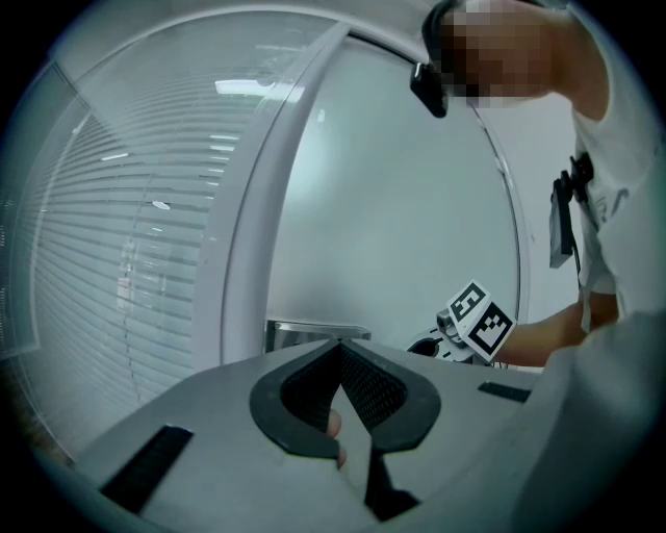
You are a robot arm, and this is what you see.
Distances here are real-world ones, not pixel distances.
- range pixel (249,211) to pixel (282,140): 11 centimeters.
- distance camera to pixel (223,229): 15 centimeters.
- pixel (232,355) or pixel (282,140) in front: Pixel (232,355).
